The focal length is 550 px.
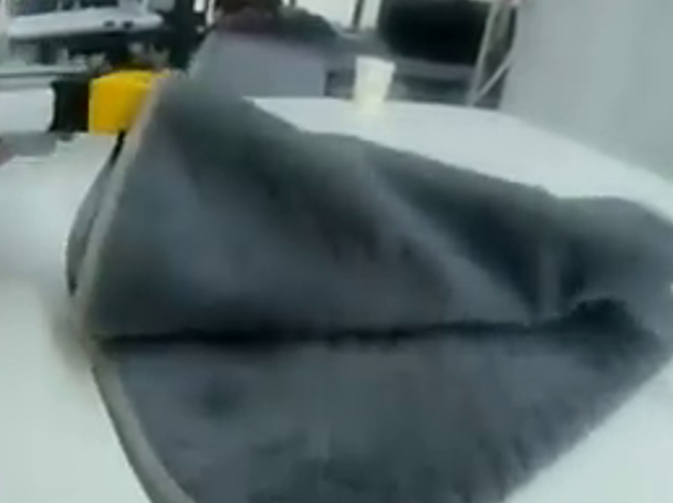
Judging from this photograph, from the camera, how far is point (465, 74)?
115.44 inches

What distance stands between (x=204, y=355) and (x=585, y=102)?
2801 mm

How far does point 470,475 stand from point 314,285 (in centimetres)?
11.4

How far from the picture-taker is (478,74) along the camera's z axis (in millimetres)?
2830

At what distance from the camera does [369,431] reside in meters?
0.216

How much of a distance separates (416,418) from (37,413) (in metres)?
0.162

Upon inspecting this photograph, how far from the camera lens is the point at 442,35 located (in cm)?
375.1

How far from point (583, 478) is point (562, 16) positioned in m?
2.886

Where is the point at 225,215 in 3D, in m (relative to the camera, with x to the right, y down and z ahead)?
(-0.050, -0.017, 0.247)

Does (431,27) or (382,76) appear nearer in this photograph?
(382,76)

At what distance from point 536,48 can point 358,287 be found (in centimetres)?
282.8

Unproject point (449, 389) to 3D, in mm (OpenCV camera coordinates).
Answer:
(54, 65, 251)

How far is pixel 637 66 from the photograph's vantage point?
235.3 cm

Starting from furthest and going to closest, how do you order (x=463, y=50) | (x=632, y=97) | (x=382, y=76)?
1. (x=463, y=50)
2. (x=632, y=97)
3. (x=382, y=76)

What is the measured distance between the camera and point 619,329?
0.328m

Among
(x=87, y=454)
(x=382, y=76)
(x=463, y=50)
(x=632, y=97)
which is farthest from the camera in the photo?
(x=463, y=50)

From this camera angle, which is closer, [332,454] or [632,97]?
[332,454]

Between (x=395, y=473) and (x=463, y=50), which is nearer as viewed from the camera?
(x=395, y=473)

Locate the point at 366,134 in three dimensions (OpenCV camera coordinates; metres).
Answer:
(0.039, -0.161, 0.740)

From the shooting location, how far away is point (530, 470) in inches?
8.15

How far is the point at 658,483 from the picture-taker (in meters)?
0.206

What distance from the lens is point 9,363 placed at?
0.732ft

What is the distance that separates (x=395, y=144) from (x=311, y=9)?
4789 mm
